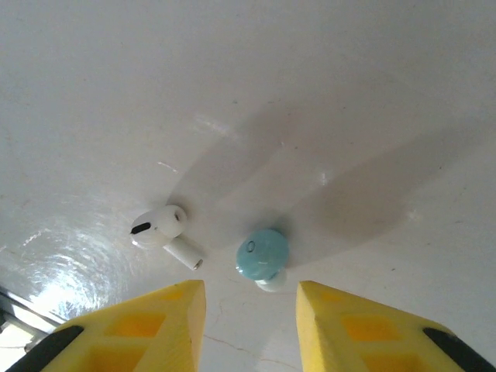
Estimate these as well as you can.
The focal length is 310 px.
<question>If a cursor that belongs on the white earbud @ [159, 225] sat on the loose teal earbud @ [262, 253] instead, which way would it be off, right or left?</question>
<answer>Right.</answer>
<question>If you reflected this image in a mirror held along its side edge, would the reflection show the white earbud @ [159, 225] to the left or right of the loose teal earbud @ [262, 253]?</question>
<answer>Right.</answer>
